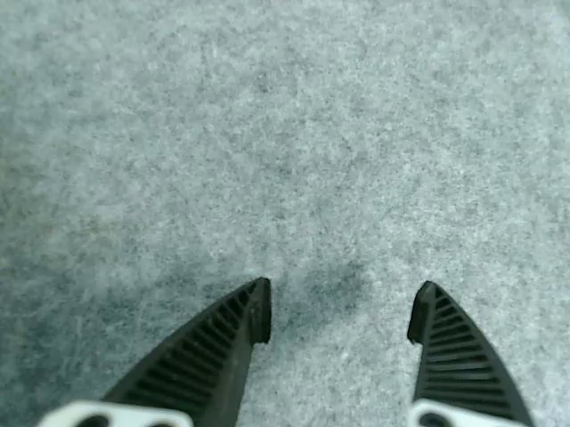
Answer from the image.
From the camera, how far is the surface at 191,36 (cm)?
15.8cm from the camera.
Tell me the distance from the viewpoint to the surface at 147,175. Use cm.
It's roughly 14.1cm from the lens.
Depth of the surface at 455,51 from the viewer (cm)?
It's 18.0cm away.
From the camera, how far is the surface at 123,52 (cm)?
The surface at 123,52 sits about 15.1cm away.
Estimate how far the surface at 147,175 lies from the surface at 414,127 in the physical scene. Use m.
0.106m
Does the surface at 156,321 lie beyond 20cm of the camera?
Nope.
